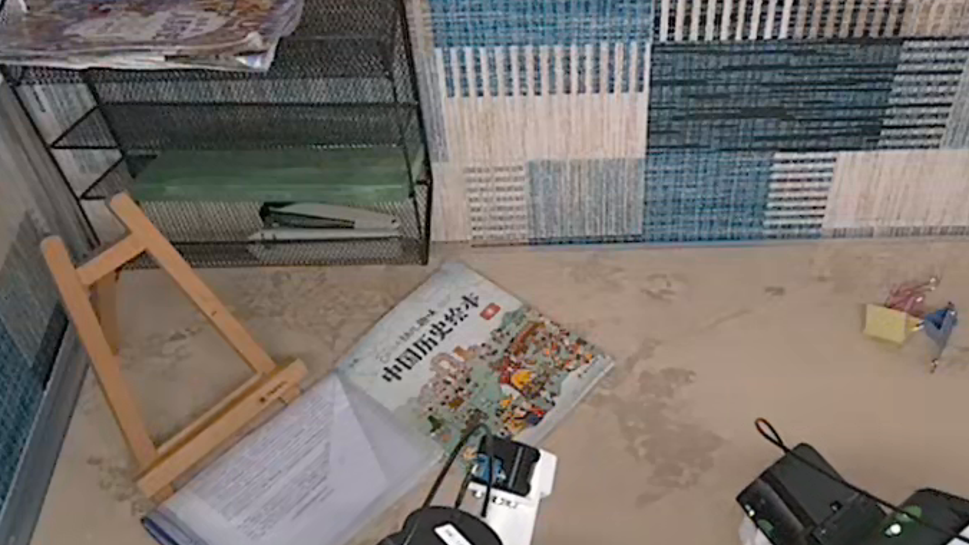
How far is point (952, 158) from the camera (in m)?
1.187
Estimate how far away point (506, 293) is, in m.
1.167
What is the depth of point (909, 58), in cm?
108.6
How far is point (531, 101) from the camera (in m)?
1.119
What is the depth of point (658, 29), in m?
1.058
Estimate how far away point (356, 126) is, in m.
1.136
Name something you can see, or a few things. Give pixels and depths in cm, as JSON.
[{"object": "clear mesh document pouch", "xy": [261, 528], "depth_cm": 100.5}, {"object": "wooden tabletop easel", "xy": [159, 475], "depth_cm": 99.2}, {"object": "magazine on rack top", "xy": [240, 29], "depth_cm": 88.5}, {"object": "black mesh shelf rack", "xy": [311, 155], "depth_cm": 110.5}, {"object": "black stapler on shelf", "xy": [278, 214], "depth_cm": 112.4}]
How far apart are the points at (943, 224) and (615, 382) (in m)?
0.450
